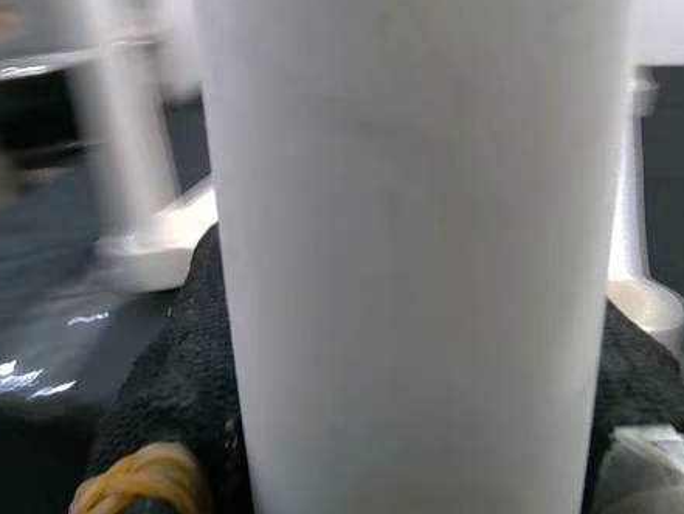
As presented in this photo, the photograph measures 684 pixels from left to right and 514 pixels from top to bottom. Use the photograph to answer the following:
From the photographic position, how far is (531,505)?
0.058m

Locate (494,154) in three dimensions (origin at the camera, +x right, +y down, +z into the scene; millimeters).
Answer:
(13, -9, 52)

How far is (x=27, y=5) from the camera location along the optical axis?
0.833m

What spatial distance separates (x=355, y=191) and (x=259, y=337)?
16 mm

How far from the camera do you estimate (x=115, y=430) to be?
0.198 feet

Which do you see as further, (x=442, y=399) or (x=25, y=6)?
(x=25, y=6)

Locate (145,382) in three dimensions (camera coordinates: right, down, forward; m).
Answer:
(-0.020, 0.013, 0.064)

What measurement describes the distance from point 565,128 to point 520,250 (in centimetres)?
1.1

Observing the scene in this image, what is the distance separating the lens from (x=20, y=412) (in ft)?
1.192

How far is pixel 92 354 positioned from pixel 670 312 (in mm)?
339

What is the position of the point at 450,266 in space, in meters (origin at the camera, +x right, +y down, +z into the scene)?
(0.009, 0.001, 0.055)

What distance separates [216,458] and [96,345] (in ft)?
1.240

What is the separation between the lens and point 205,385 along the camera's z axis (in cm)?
6.2

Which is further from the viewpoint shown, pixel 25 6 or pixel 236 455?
pixel 25 6

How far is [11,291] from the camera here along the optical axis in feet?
1.554

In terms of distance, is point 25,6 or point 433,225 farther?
point 25,6

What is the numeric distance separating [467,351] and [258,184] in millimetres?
24

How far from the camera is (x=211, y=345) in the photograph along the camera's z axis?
2.58 inches

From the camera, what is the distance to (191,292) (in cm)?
7.7

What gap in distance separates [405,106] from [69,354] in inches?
15.68

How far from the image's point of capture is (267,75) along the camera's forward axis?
0.053 meters
